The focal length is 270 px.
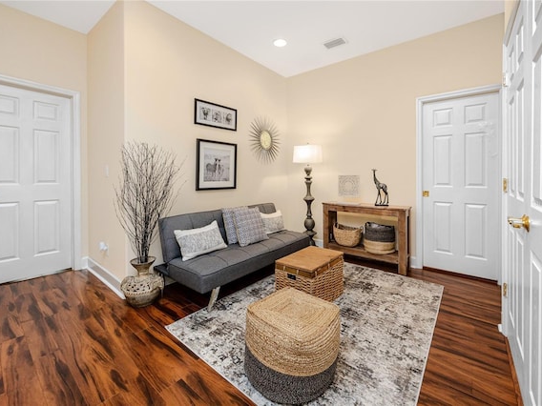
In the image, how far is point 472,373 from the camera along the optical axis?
159cm

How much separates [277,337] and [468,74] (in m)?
3.44

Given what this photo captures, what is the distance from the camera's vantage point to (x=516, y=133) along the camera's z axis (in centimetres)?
156

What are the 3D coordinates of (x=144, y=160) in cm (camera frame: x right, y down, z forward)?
(-126, -42, 263)

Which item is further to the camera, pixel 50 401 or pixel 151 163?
pixel 151 163

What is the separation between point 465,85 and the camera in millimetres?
3070

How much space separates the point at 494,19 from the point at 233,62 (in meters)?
2.90

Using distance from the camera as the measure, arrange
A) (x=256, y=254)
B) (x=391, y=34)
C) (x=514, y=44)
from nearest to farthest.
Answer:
(x=514, y=44) → (x=256, y=254) → (x=391, y=34)

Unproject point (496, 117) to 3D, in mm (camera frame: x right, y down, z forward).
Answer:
(2395, -909, 2962)

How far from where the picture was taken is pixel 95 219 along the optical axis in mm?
3034

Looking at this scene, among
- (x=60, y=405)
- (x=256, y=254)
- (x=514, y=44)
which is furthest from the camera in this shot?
(x=256, y=254)

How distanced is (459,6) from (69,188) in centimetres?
462

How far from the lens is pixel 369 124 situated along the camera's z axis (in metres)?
3.72

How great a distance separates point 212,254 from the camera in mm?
2545

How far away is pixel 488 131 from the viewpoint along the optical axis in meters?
3.02

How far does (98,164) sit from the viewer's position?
9.62 feet

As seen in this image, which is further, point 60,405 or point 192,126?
point 192,126

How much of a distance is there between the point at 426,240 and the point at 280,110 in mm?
2837

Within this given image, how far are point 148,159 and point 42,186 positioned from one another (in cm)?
137

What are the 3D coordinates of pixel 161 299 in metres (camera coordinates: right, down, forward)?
(-1.02, 0.90, 2.47)

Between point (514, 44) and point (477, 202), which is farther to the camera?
point (477, 202)

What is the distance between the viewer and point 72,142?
3.09m

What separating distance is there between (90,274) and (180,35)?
2.87 metres
